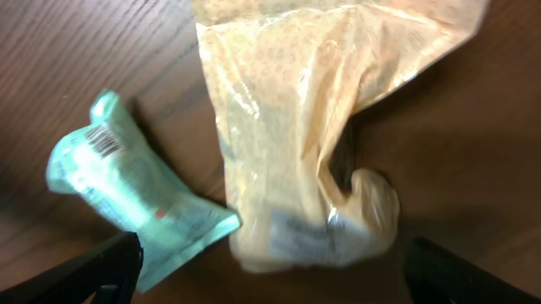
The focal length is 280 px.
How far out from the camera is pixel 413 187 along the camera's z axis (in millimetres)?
194

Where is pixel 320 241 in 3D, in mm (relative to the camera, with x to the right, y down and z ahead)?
(28, 51, 156)

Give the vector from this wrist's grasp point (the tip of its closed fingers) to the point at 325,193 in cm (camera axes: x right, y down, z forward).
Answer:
(2.8, -1.2, 4.6)

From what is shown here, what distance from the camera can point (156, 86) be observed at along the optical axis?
18.8cm

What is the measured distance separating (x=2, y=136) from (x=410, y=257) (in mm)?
281

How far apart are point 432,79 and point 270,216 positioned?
5.29 inches

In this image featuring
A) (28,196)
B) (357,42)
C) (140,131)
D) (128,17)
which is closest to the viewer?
(357,42)

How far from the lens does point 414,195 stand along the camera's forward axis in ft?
0.640

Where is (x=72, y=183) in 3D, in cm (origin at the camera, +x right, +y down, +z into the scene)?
(-12.1, 1.9, 16.4)

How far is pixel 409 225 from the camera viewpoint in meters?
0.202

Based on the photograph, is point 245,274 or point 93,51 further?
point 245,274

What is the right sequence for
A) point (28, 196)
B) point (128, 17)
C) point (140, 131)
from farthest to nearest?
point (28, 196) > point (140, 131) > point (128, 17)

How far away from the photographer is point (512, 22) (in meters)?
0.160

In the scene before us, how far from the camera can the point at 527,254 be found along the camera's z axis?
0.202 m

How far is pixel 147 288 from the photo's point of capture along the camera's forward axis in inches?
7.47

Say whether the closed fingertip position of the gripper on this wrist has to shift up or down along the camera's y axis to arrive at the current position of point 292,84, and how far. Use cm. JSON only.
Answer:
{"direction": "up", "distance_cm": 6.9}

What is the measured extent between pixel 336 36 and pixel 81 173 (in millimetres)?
162

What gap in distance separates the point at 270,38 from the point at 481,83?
13.5cm

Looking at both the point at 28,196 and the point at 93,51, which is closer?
the point at 93,51

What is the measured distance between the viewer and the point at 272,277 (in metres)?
0.225

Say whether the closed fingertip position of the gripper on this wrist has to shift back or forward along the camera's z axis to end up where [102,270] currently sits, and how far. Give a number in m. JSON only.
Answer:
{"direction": "back", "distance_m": 0.019}

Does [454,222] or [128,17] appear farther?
[454,222]

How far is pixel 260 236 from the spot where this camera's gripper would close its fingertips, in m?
0.095

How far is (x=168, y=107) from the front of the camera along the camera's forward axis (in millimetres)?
191

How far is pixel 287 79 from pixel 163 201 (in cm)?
10.7

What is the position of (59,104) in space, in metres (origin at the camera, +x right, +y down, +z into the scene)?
(-0.154, -0.035, 0.196)

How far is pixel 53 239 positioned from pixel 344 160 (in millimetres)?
249
